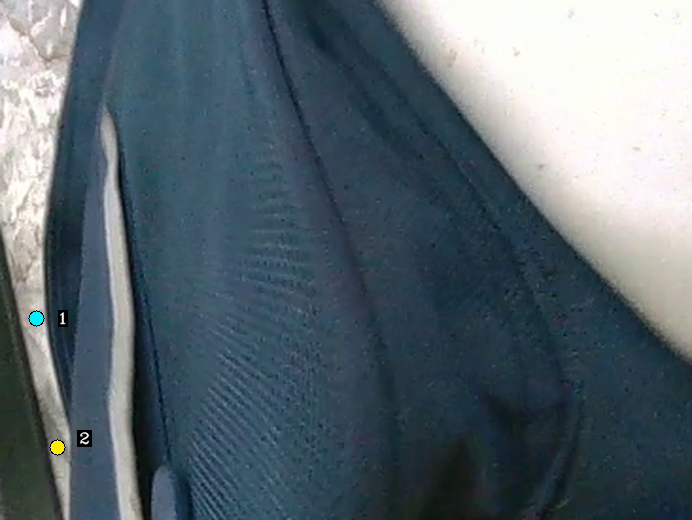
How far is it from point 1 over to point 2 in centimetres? They're about 9.3 centimetres apart.
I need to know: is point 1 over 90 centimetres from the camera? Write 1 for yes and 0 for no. 0
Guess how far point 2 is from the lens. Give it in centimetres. About 49.3 centimetres.
